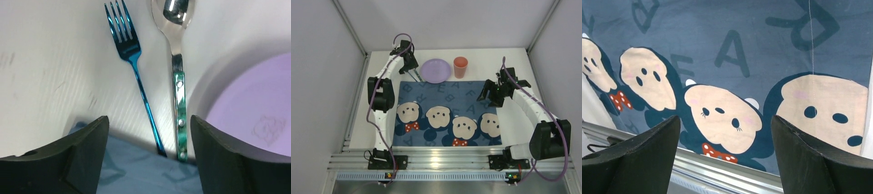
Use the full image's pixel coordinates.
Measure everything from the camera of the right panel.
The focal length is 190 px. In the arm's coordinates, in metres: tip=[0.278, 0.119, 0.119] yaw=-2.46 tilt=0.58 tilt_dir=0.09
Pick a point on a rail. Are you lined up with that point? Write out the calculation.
Rail: at (735, 179)
Going straight down, the gripper lands at: (768, 68)
Offset right in the image: about -0.043 m
Offset up in the image: about -0.269 m
Image right, in the arm's axes = (cos(yaw), sin(yaw)) = (cos(-2.46), sin(-2.46)) = (-0.777, -0.630)
Image up, in the arm's axes = (-sin(yaw), cos(yaw)) = (0.630, -0.777)
Move = offset right * image right + offset up * image up = -0.043 * (-0.777, -0.630) + (-0.269) * (0.630, -0.777) = (-0.136, 0.236) m
Target = tip + move = (0.278, 0.119) + (-0.136, 0.236) = (0.142, 0.355) m
Distance to move = sqrt((-0.136)^2 + 0.236^2) = 0.272 m
Lined up (within 0.02 m)? 0.272 >= 0.02, so no
